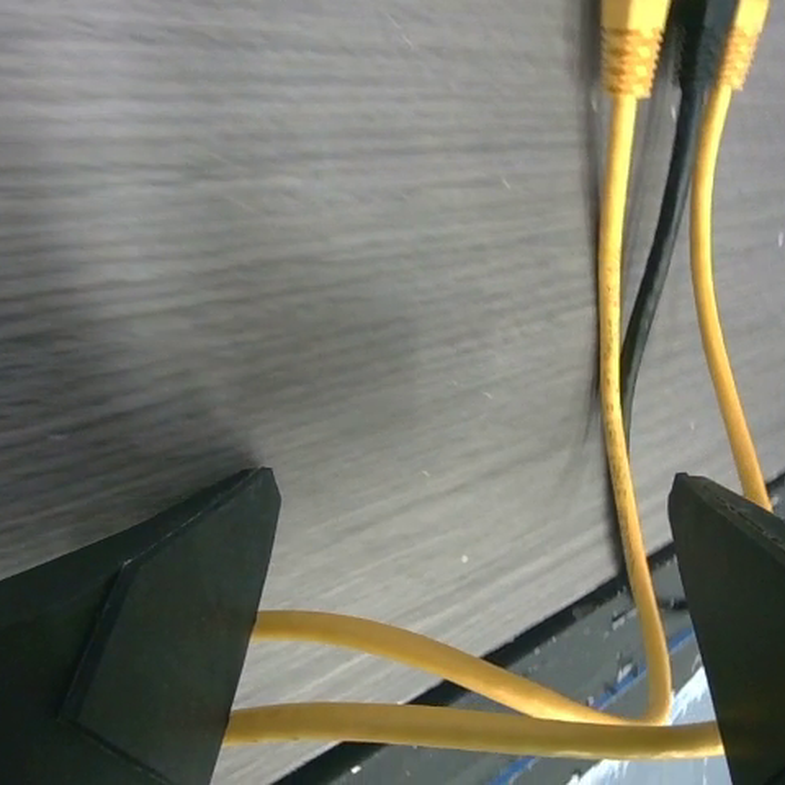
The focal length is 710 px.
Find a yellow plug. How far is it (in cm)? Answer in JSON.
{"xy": [633, 69], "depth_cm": 16.2}
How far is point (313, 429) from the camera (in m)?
0.155
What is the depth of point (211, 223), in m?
0.123
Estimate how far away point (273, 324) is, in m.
0.139
